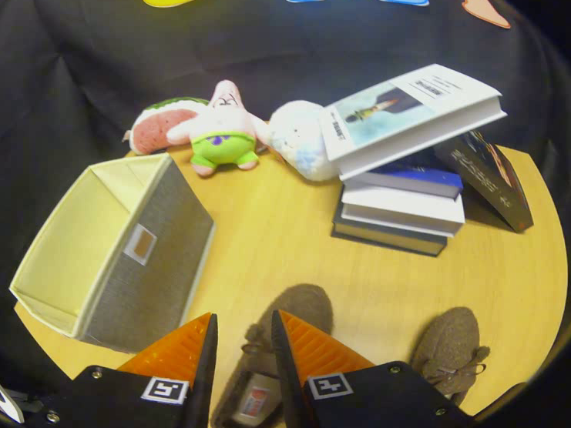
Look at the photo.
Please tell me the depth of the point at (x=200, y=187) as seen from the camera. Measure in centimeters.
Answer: 50.2 centimeters
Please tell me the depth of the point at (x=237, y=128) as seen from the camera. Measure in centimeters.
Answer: 45.4 centimeters
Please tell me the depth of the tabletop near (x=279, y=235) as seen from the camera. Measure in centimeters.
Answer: 39.0 centimeters
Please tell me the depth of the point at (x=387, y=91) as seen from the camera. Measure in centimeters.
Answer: 31.9 centimeters
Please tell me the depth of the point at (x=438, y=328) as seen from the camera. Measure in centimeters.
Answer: 21.8 centimeters
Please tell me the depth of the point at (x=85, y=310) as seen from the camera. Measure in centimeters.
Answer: 15.5 centimeters
